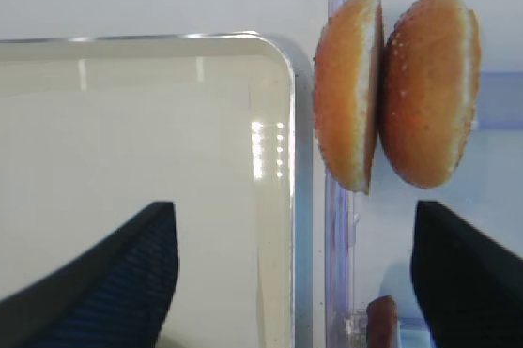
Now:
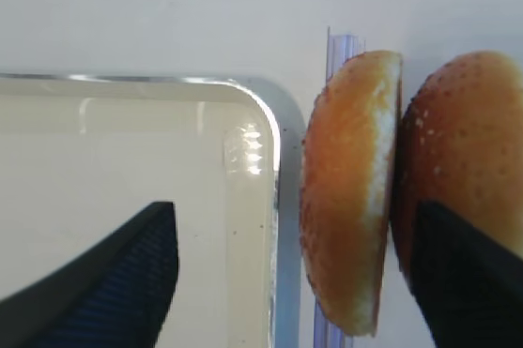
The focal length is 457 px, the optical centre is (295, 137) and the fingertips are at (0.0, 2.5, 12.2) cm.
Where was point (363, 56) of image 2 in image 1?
out of view
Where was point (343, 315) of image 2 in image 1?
[343, 165]
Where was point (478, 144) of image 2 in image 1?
[430, 44]
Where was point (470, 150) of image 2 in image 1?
[425, 49]
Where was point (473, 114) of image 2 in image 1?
[427, 27]
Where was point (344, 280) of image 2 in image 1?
[343, 136]
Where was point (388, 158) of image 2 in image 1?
[371, 53]
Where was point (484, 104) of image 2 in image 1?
[434, 19]
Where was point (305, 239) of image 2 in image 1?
[317, 120]
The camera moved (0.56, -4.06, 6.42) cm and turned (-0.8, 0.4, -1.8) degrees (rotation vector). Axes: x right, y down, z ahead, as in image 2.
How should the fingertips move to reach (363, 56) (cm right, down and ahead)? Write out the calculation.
Match in image 1: out of view, so can't triangulate
Depth ≈ 14.2 cm
Right of the camera = (x − centre x) × depth ÷ focal length = (363 − 295) × 14.2 ÷ 457 = 2.1 cm
Down from the camera = (y − centre y) × depth ÷ focal length = (56 − 137) × 14.2 ÷ 457 = -2.5 cm
Offset = (right, down, depth) − fingertips = (2.1, -2.5, 14.2) − (0.0, 2.5, 12.2) = (2.1, -5.0, 2.0) cm
Between the fingers? no
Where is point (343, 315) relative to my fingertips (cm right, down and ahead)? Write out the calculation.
Match in image 1: (343, 165)
Lens distortion: small
Corrected for the turn = (343, 165) rotated by (0.8, -0.4, 1.8) degrees = (339, 160)
Shift in y = 160 − 315 = -155 px
Pixels from centre = 160 − 137 = 23 px
Depth = (focal length × move down − pixels from centre × move ahead) ÷ shift = (457 × (-4.06) − 23 × 6.42) ÷ (-155) = (-1855.42 − 147.66) ÷ (-155) = -2003.08 ÷ (-155) = 12.9 cm
Right of the camera = (x − centre x) × depth ÷ focal length = (343 − 295) × 12.9 ÷ 457 = 1.4 cm
Down from the camera = (y − centre y) × depth ÷ focal length = (315 − 137) × 12.9 ÷ 457 = 5.0 cm
Offset = (right, down, depth) − fingertips = (1.4, 5.0, 12.9) − (0.0, 2.5, 12.2) = (1.4, 2.5, 0.7) cm
Between the fingers? no
